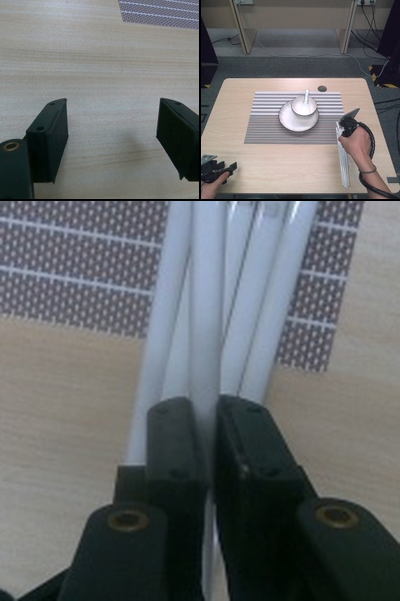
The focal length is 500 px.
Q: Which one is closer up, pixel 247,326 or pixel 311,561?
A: pixel 311,561
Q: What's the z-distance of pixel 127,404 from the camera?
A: approx. 143mm
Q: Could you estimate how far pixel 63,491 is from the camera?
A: approx. 147mm
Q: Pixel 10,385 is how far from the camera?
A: approx. 141mm
